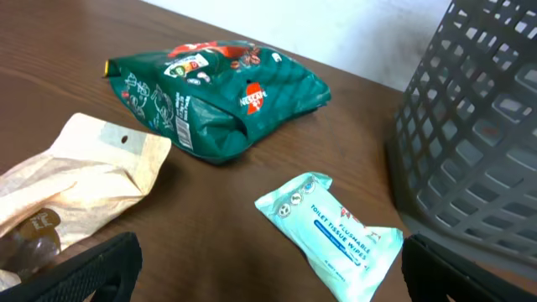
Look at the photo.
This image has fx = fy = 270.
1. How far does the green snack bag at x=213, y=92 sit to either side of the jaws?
I'd say 5.8 cm to the left.
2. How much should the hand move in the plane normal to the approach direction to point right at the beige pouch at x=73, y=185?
It's 14.0 cm to the left and 3.4 cm down in the gripper's frame.
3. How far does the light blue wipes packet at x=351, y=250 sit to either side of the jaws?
I'd say 6.6 cm to the right.
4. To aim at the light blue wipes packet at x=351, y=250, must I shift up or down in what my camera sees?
Camera frame says down.
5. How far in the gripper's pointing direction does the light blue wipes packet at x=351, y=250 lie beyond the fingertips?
About 9.2 cm, forward only.
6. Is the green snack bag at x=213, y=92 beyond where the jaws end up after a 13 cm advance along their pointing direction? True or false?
true
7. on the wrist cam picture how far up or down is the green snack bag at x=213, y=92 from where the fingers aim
Target offset 0.4 cm up.
